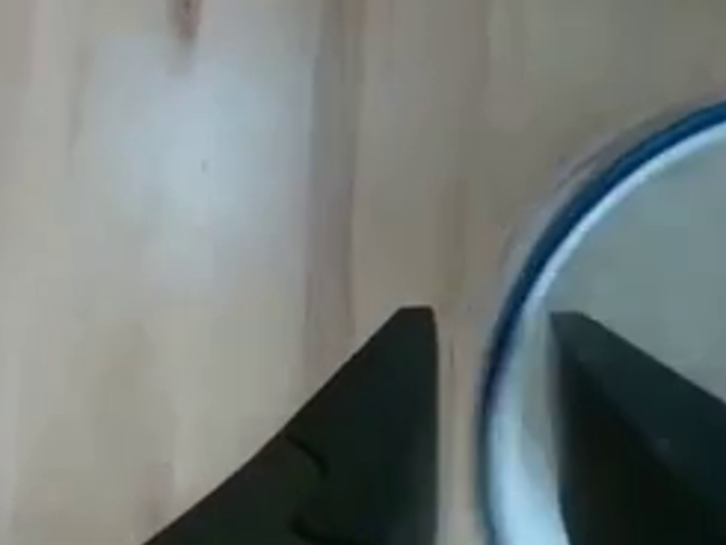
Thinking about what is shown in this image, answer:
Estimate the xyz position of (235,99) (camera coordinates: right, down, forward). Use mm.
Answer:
(-33, -46, 256)

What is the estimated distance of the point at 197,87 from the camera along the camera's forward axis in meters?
0.26

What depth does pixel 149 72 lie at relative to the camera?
0.842 ft

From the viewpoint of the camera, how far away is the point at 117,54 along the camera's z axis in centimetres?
25.6

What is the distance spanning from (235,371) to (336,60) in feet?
0.29

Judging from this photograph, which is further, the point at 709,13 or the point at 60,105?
the point at 60,105

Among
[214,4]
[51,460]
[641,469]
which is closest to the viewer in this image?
[641,469]

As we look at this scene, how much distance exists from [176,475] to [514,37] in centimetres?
15.2

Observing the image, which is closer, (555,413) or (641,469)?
(641,469)

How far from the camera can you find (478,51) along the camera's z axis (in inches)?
9.79

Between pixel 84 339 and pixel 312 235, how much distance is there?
0.225 ft

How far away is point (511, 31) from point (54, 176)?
0.13 metres

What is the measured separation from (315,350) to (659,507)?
0.19 m

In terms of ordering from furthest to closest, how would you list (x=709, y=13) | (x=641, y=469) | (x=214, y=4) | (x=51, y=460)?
(x=51, y=460) → (x=214, y=4) → (x=709, y=13) → (x=641, y=469)

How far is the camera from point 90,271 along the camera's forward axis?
26.7 cm

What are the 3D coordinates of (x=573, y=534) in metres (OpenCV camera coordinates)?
(0.021, 0.026, 0.098)

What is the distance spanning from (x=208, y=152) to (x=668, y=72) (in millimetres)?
121

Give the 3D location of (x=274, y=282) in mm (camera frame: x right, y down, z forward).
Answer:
(-23, 2, 264)

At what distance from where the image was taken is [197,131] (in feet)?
0.85

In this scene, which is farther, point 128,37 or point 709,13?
point 128,37

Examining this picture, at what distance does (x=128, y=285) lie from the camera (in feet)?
0.88

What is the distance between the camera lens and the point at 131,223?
26.4 centimetres

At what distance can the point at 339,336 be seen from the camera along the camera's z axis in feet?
0.87
